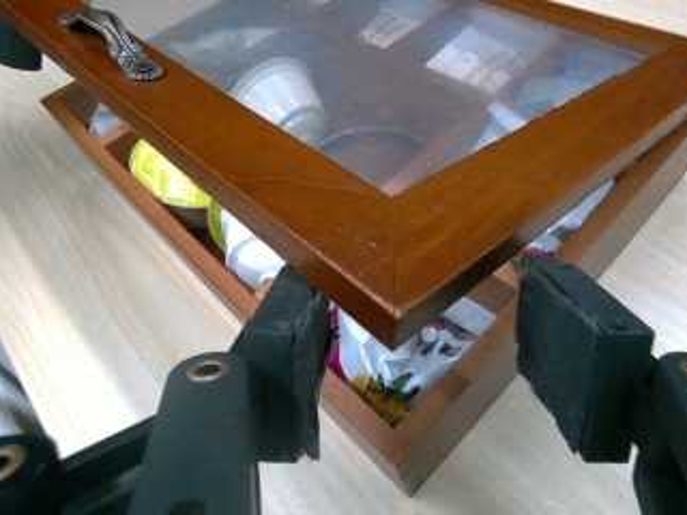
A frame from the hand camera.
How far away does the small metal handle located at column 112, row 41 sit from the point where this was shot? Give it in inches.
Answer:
6.6 in
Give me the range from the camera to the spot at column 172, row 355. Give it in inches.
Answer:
8.2 in
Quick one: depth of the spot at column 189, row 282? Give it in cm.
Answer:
22.9 cm
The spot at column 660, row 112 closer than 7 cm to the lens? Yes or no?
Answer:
no
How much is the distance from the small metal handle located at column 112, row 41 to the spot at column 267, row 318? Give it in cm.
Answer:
14.2 cm
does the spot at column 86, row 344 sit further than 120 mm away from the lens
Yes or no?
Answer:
yes
